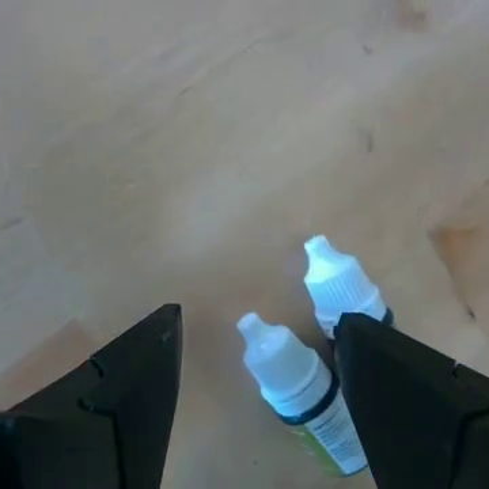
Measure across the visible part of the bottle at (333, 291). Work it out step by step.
Actual size ≈ 1.6 cm
Edges: (314, 302), (364, 274)
Apparent size = √((364 - 314)² + (302 - 274)²) = 57 px
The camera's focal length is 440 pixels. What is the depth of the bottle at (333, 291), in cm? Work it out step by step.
Depth = focal length × actual size / apparent size = 440 × 1.6 / 57 = 12.4 cm
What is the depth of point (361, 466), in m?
0.129
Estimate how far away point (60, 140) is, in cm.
11.1
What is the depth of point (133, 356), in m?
0.075
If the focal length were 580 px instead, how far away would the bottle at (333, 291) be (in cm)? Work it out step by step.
Depth = focal length × actual size / apparent size = 580 × 1.6 / 57 = 16.3 cm
